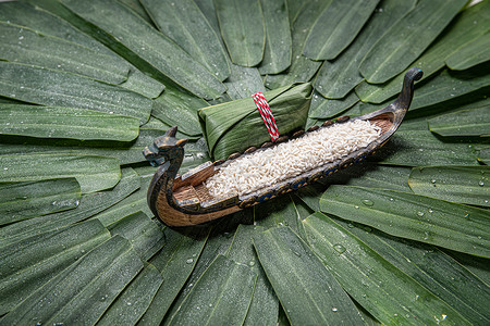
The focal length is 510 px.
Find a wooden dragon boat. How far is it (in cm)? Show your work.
Location: (206, 207)
Edges: (149, 200), (402, 120)
Span in pixels = √((402 - 149)² + (200 - 120)²) = 265 px
Real span ≈ 22.1 cm
Distance from the camera = focal length × real span / span in pixels = 510 × 22.1 / 265 = 42.5 cm
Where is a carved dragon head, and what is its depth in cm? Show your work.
Location: (164, 148)
Edges: (146, 159), (186, 139)
Span in pixels = √((186 - 146)² + (159 - 139)²) = 45 px
Real span ≈ 3.4 cm
Distance from the camera = focal length × real span / span in pixels = 510 × 3.4 / 45 = 38.5 cm
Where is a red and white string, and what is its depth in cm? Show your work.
Location: (266, 115)
Edges: (256, 92), (276, 139)
Span in pixels = √((276 - 256)² + (139 - 92)²) = 51 px
Real span ≈ 4.7 cm
Distance from the camera = focal length × real span / span in pixels = 510 × 4.7 / 51 = 47.0 cm
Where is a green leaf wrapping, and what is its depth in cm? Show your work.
Location: (249, 121)
Edges: (205, 138), (310, 98)
Span in pixels = √((310 - 205)² + (138 - 98)²) = 112 px
Real span ≈ 10.5 cm
Distance from the camera = focal length × real span / span in pixels = 510 × 10.5 / 112 = 47.8 cm
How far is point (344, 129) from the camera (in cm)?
47.9
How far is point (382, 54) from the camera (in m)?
0.559
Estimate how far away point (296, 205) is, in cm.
46.8
